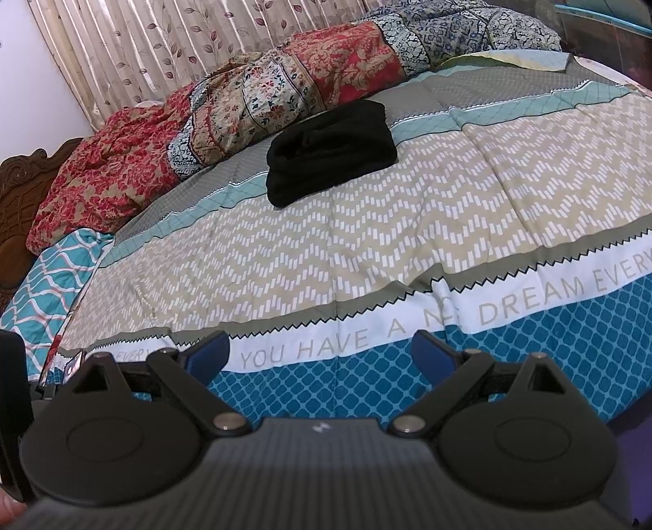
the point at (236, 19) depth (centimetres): 94
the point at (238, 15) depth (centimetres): 93
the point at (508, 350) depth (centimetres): 17
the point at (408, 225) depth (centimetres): 30
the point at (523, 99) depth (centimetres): 38
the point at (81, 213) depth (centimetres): 75
